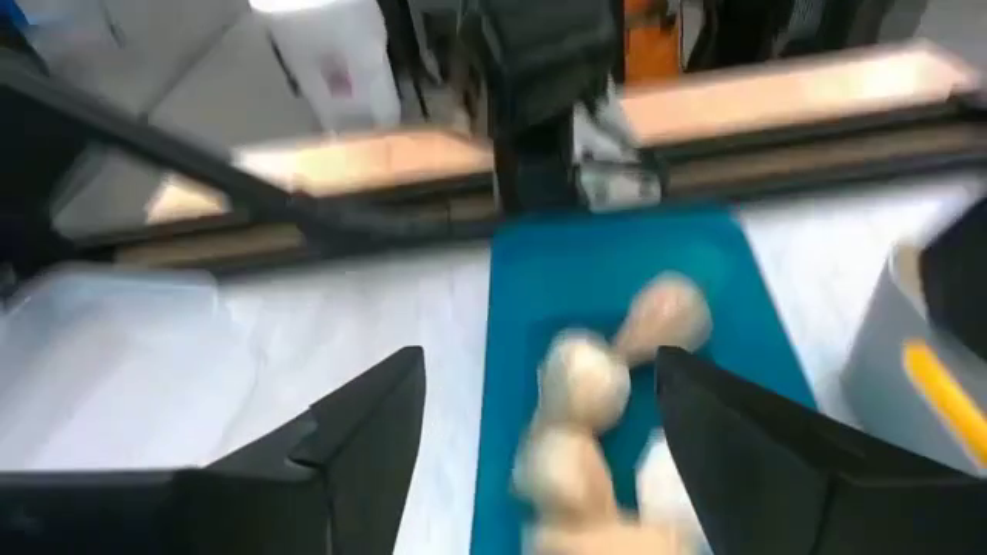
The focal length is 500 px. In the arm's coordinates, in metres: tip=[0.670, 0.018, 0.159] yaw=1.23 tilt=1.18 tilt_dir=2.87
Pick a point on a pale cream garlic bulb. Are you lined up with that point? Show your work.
Pale cream garlic bulb: pixel (670, 318)
Going straight down, the gripper lands at: (574, 540)
Offset right in the image ≈ 0.058 m
Offset up in the image ≈ 0.101 m
Image right, in the arm's axes = (cos(yaw), sin(yaw)) = (cos(1.23), sin(1.23)) = (0.334, 0.942)
Image up, in the arm's axes = (-sin(yaw), cos(yaw)) = (-0.942, 0.334)
Move = offset right * image right + offset up * image up = 0.058 * (0.334, 0.942) + 0.101 * (-0.942, 0.334) = (-0.076, 0.088) m
Goal = tip + move = (0.670, 0.018) + (-0.076, 0.088) = (0.594, 0.106) m
Distance to move = sqrt((-0.076)^2 + 0.088^2) = 0.116 m
Lined up (within 0.02 m)? 0.116 >= 0.02, so no
